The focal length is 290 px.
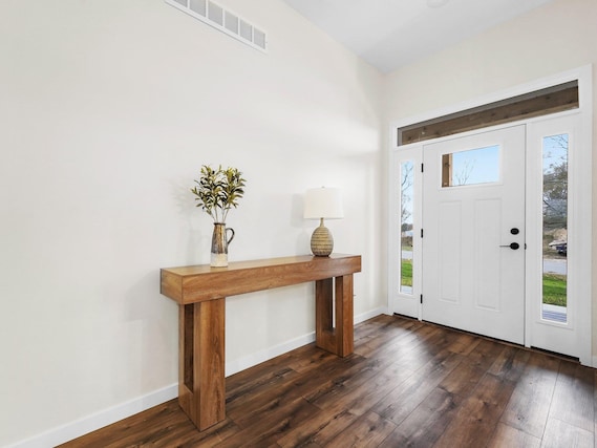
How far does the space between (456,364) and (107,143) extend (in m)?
3.03

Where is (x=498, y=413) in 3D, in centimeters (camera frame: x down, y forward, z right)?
(116, 181, 122)

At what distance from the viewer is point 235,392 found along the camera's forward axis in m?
2.03

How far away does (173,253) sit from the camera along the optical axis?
1.99 metres

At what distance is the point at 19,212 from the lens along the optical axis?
4.78 ft

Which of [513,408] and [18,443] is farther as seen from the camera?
[513,408]

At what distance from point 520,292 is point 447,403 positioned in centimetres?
157

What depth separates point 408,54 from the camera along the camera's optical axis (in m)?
3.45

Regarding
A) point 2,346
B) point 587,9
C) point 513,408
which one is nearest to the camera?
point 2,346

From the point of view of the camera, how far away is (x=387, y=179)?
381 centimetres

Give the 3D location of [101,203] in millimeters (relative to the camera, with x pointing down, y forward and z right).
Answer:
(-122, 1691, -1155)

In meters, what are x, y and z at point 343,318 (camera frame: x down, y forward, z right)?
(0.84, 2.60, 0.40)

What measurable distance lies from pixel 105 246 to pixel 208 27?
1726mm

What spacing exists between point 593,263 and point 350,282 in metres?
1.95

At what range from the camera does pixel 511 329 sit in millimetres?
2881

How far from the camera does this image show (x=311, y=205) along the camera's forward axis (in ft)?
8.47

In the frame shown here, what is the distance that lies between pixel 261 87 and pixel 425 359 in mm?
2725

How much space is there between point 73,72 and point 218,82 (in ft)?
3.03

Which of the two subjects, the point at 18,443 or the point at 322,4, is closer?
the point at 18,443

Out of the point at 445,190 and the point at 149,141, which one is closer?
the point at 149,141

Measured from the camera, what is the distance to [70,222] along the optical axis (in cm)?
159

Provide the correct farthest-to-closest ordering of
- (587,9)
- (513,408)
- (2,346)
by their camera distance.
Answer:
(587,9)
(513,408)
(2,346)

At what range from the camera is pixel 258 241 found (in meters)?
2.47
